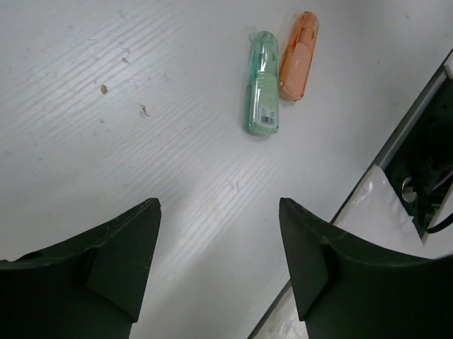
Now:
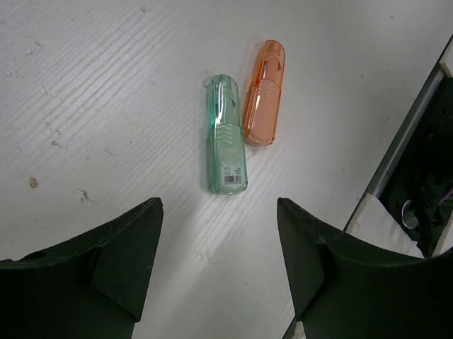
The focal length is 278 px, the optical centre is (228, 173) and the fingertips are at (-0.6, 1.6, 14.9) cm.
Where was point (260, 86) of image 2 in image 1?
[296, 48]
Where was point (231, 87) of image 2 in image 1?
[273, 44]
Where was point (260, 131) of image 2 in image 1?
[293, 85]
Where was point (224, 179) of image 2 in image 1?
[261, 119]
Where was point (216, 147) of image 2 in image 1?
[256, 91]
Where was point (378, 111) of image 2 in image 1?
[389, 95]
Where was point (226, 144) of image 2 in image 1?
[265, 89]
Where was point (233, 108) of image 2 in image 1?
[273, 62]
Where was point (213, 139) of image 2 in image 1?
[253, 84]
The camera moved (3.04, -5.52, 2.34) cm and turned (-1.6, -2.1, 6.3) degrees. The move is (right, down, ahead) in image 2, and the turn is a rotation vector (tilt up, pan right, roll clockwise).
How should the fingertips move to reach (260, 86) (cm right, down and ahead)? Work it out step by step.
In image 1: (296, 48)
Lens distortion: small
Without the rotation = (296, 48) rotated by (1.6, 2.1, -6.3) degrees = (293, 30)
Shift in y = 30 − 86 = -56 px
Pixels from centre = 30 − 173 = -143 px
Depth = (focal length × move down − pixels from centre × move ahead) ÷ shift = (278 × (-5.52) − (-143) × 2.34) ÷ (-56) = (-1534.56 − (-334.62)) ÷ (-56) = -1199.94 ÷ (-56) = 21.4 cm
Right of the camera = (x − centre x) × depth ÷ focal length = (260 − 228) × 21.4 ÷ 278 = 2.5 cm
Down from the camera = (y − centre y) × depth ÷ focal length = (86 − 173) × 21.4 ÷ 278 = -6.7 cm
Offset = (right, down, depth) − fingertips = (2.5, -6.7, 21.4) − (-0.6, 1.6, 14.9) = (3.1, -8.3, 6.5) cm
Between the fingers? no
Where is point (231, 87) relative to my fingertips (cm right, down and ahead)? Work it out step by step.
In image 1: (273, 44)
Lens distortion: small
Without the rotation = (273, 44) rotated by (1.6, 2.1, -6.3) degrees = (269, 29)
Shift in y = 29 − 87 = -58 px
Pixels from centre = 29 − 173 = -144 px
Depth = (focal length × move down − pixels from centre × move ahead) ÷ shift = (278 × (-5.52) − (-144) × 2.34) ÷ (-58) = (-1534.56 − (-336.96)) ÷ (-58) = -1197.6 ÷ (-58) = 20.6 cm
Right of the camera = (x − centre x) × depth ÷ focal length = (231 − 228) × 20.6 ÷ 278 = 0.2 cm
Down from the camera = (y − centre y) × depth ÷ focal length = (87 − 173) × 20.6 ÷ 278 = -6.4 cm
Offset = (right, down, depth) − fingertips = (0.2, -6.4, 20.6) − (-0.6, 1.6, 14.9) = (0.8, -8.0, 5.7) cm
Between the fingers? no
